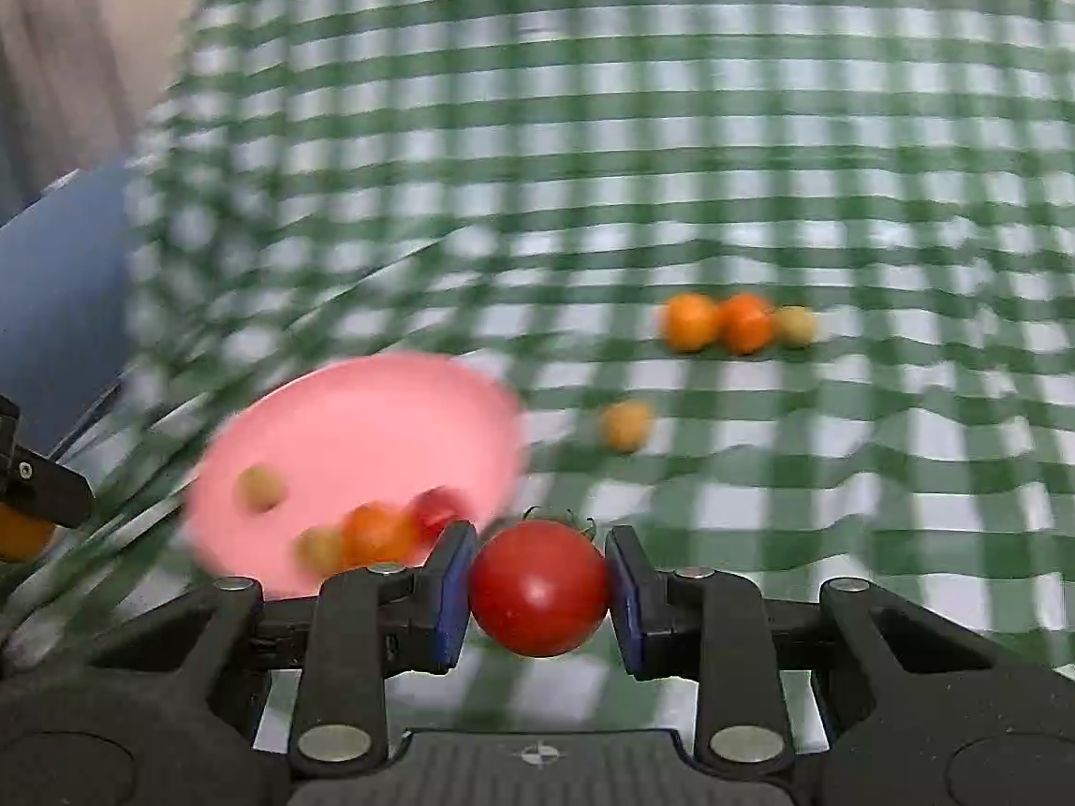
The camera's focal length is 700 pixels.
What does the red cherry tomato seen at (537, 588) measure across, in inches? Approximately 1.0 inches.
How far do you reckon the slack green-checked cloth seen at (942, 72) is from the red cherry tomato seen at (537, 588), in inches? 25.0 inches
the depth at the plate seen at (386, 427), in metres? Roughly 0.425 metres.
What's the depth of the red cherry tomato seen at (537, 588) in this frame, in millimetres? I'd say 120 millimetres.
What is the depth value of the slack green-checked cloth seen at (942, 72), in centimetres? Close to 52.9 centimetres.
